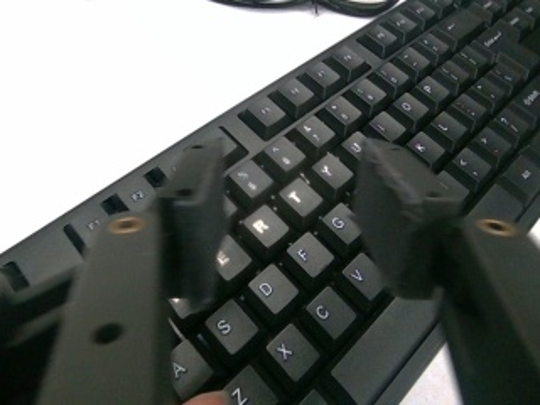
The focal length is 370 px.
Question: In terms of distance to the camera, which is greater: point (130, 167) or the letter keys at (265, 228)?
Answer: point (130, 167)

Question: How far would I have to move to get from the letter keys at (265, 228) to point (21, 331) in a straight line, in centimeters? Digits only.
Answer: 8.6

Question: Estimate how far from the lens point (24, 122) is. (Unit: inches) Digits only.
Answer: 6.9

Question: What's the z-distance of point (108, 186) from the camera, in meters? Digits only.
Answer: 0.141

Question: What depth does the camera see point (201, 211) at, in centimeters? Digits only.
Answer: 8.1

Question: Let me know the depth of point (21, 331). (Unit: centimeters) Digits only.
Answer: 6.2

